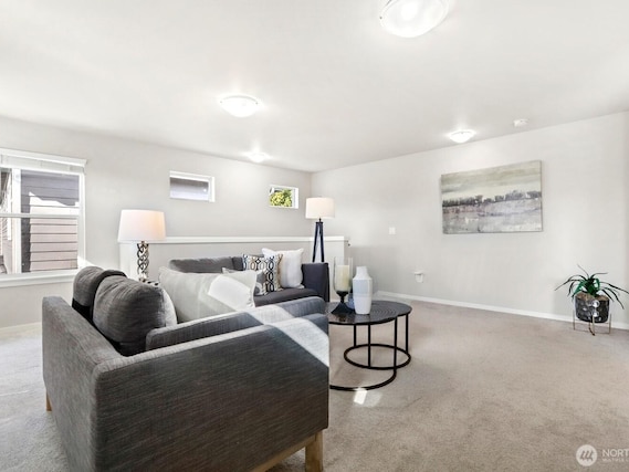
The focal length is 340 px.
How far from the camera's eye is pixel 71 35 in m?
2.24

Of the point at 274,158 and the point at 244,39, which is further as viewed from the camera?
the point at 274,158

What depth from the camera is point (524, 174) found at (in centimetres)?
414

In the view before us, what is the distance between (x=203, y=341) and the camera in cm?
116

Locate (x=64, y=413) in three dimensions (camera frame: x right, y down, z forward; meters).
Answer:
(-0.94, 0.67, 1.30)

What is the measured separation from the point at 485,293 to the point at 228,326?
13.7 ft

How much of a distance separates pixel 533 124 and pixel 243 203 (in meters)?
4.35

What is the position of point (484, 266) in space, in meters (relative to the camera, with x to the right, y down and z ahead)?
(2.34, 0.43, 4.56)

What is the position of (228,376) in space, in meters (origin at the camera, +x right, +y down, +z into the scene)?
(-0.29, 0.48, 1.16)

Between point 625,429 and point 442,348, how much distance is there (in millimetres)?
1362

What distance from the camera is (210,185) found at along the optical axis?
5.53m

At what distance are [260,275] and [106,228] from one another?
233 centimetres

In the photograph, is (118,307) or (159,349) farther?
(118,307)

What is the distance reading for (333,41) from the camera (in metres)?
2.26

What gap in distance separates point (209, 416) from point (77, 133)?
4.45m

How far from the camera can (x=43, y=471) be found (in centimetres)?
155

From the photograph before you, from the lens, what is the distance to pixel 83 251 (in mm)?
4249

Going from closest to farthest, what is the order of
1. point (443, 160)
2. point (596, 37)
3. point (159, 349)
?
1. point (159, 349)
2. point (596, 37)
3. point (443, 160)

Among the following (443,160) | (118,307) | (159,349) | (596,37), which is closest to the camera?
(159,349)

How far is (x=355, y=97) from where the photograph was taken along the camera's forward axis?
10.5 ft

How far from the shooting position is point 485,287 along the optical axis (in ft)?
14.9

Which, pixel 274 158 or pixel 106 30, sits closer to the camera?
pixel 106 30

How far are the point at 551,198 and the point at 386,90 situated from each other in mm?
2575
